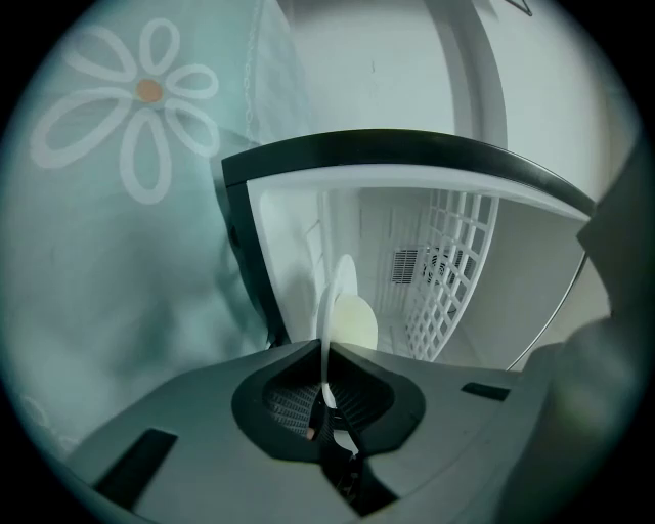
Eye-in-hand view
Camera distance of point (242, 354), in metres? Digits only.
0.139
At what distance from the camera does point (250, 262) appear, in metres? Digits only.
0.126
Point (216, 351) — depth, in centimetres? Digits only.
10.9
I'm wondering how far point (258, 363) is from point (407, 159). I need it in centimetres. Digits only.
13.5
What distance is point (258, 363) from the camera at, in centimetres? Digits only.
6.9
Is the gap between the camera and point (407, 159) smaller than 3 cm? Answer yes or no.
No
